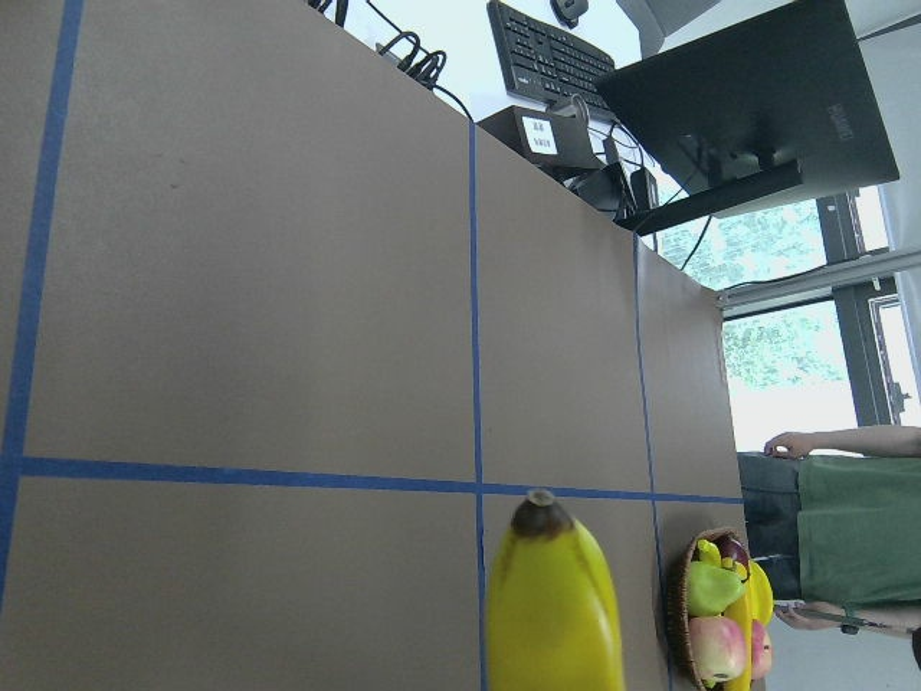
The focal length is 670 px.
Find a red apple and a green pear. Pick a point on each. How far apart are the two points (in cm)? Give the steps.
Red apple: pixel (717, 639), depth ≈ 85.1 cm
Green pear: pixel (714, 586), depth ≈ 88.1 cm
Difference across the image ≈ 5.8 cm
Depth difference = 88.1 − 85.1 = 3.0 cm
Straight-line distance = √(difference across the image² + depth difference²) = √(5.8² + 3.0²) = 6.5 cm
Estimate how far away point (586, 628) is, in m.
0.175
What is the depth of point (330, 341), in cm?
52.8
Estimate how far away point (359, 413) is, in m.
0.537
